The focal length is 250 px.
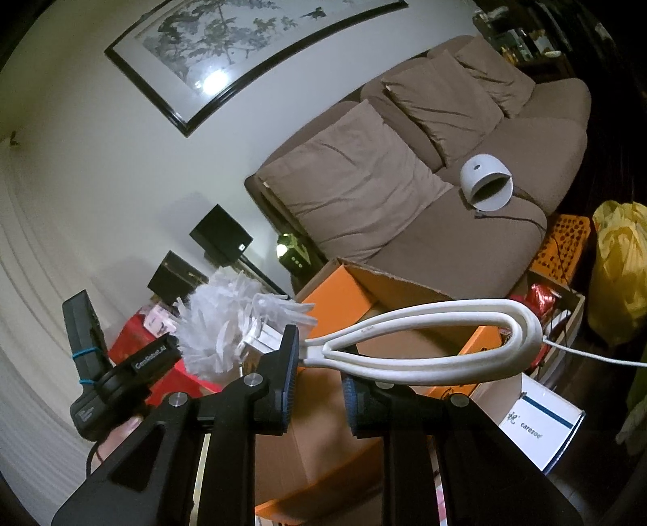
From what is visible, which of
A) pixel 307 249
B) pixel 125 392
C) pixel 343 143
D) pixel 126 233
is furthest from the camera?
pixel 126 233

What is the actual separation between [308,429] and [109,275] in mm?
1349

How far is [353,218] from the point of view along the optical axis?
31.93 inches

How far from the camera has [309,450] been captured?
250mm

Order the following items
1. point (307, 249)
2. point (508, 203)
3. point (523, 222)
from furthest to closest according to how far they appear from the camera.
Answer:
point (307, 249) > point (508, 203) > point (523, 222)

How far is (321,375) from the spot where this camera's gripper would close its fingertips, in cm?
26.0

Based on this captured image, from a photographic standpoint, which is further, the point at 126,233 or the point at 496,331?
the point at 126,233

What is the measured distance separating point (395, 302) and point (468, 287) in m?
0.271

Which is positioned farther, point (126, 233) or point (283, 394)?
point (126, 233)

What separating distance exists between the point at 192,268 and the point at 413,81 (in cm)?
125.0

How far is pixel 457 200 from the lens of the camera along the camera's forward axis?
2.280ft

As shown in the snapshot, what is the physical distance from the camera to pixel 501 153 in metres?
0.662

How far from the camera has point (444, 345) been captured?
0.827 feet

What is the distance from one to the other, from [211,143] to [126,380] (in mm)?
1137

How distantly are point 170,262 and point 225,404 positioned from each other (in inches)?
37.28

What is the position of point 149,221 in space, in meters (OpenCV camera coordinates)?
(-0.829, -0.231, 1.011)

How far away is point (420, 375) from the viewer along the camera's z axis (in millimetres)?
67

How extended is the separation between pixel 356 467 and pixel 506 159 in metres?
0.958

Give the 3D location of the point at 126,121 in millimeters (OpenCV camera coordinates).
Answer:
(-967, -747, 814)

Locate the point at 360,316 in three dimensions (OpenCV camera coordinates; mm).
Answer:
(75, 82, 425)

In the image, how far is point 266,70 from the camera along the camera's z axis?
908 millimetres

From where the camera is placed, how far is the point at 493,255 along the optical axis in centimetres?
47.8

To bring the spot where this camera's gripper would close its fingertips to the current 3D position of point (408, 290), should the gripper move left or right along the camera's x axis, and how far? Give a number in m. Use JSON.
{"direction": "right", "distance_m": 0.099}

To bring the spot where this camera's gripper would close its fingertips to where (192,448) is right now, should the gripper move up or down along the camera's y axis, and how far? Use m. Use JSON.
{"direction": "down", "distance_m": 0.018}

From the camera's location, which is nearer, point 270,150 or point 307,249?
point 307,249

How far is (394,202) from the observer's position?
80.1 centimetres

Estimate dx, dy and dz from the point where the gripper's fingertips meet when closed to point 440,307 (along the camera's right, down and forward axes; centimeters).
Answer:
(4.1, -2.3, -5.2)
